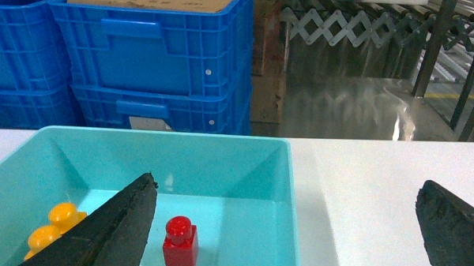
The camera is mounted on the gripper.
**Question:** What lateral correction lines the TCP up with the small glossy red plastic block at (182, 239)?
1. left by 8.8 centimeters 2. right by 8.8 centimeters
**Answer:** 1

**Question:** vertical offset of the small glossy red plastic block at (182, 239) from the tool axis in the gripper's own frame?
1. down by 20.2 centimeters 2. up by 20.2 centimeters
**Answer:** 1

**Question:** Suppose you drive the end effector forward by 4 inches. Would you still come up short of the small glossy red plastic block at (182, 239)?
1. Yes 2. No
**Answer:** 1

